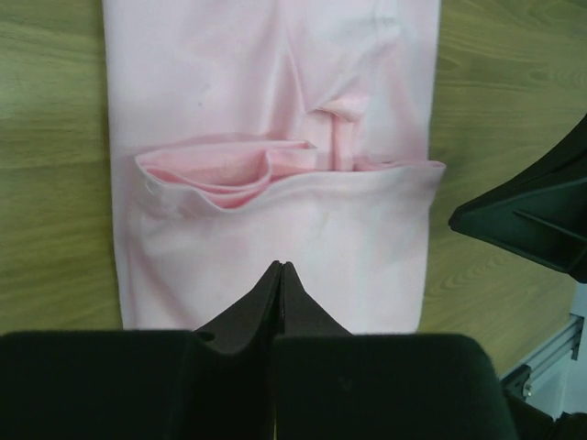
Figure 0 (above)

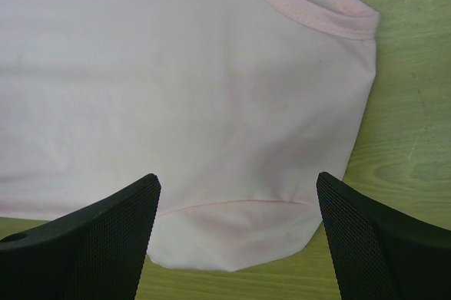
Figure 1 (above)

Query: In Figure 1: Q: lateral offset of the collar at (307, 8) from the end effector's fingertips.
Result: right 0.04 metres
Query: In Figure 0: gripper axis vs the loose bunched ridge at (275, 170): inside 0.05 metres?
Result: yes
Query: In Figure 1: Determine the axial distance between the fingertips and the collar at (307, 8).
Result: ~0.11 metres
